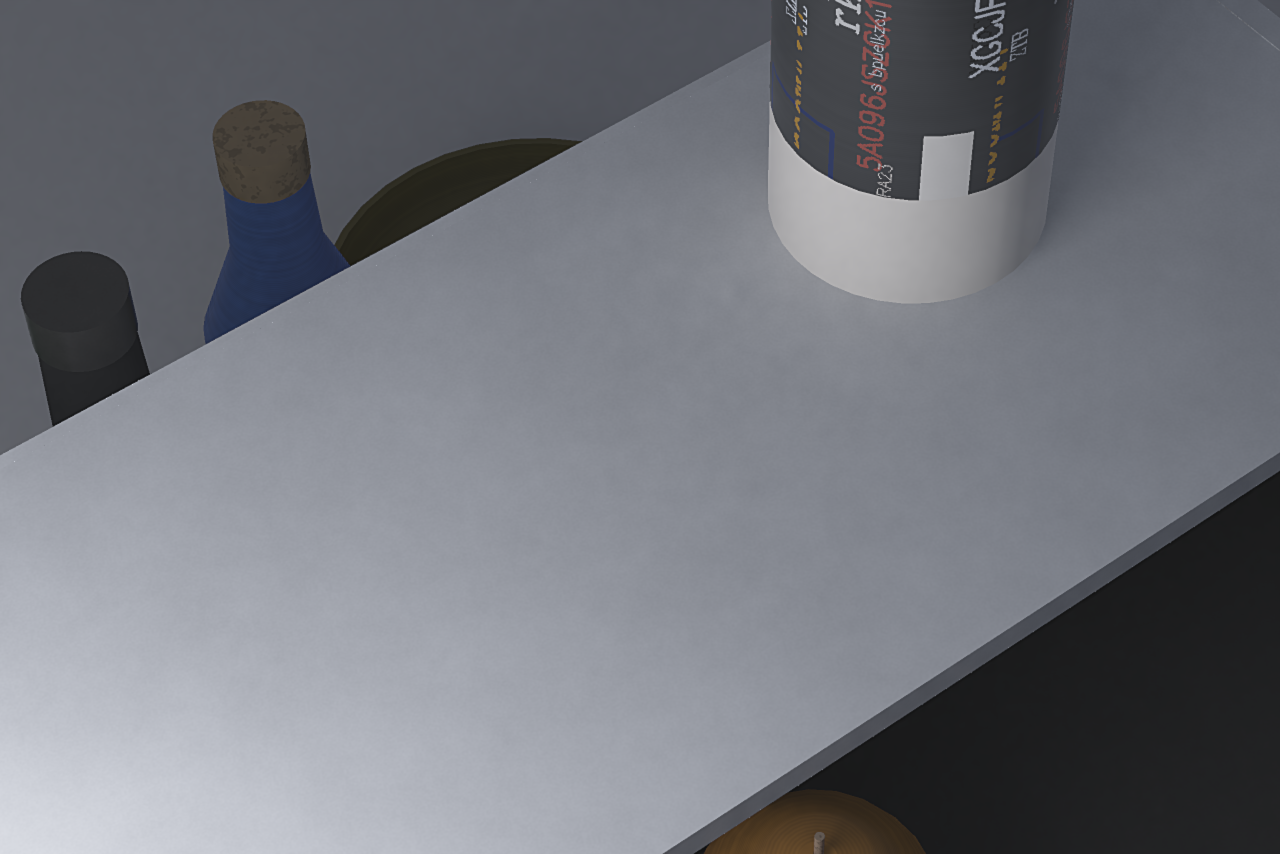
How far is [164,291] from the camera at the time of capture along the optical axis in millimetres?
1240

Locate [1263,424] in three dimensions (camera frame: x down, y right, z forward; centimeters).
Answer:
(-0.1, 15.9, 77.2)

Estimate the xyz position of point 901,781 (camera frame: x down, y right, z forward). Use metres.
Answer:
(0.097, 0.072, 0.827)

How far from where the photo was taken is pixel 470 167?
1.22 meters

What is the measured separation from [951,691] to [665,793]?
0.16 m

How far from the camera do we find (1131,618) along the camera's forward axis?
0.86 metres

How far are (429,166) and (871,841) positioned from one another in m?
0.53

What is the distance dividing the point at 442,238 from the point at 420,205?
0.40 metres

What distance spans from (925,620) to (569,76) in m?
0.62

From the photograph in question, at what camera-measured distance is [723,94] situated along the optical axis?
0.85m

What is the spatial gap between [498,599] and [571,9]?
0.64 meters

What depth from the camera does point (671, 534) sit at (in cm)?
75.3

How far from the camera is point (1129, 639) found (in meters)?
0.85

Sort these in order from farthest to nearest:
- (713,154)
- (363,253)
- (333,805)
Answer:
(363,253), (713,154), (333,805)

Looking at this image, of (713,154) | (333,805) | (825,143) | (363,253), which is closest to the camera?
(333,805)

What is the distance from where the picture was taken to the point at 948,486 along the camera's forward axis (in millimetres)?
761

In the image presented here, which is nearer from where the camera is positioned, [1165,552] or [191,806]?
[191,806]

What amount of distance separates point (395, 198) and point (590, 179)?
0.39m

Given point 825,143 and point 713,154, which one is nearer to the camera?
point 825,143

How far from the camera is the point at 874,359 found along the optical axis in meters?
0.79

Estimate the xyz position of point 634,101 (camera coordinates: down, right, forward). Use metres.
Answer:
(-0.140, -0.002, 1.303)

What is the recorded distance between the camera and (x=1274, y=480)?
0.89 meters
